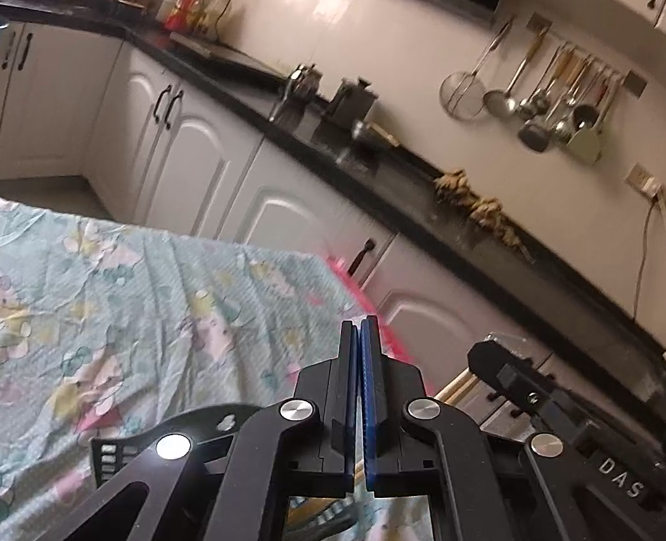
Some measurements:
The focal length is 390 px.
How far back from the lens is pixel (83,112)? Answer in cm. Leave out the unit.
116.4
How far is pixel (504,157) from pixel (489,260)? Answer in cm. Leave out the unit.
52.6
Kindly provide the distance between the light blue cartoon-print cloth at (37,320) and pixel (500,143). Answer in cm. Leave out the unit. (Use 'skip' if it's out of view.)
123.3
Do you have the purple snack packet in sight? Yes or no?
No
